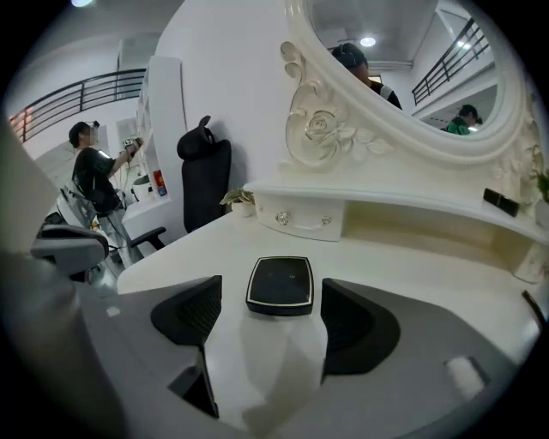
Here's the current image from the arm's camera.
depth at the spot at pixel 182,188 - 83.2 centimetres
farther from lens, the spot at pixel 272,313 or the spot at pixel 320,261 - The spot at pixel 320,261
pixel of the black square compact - 280,284
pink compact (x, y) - Not in view
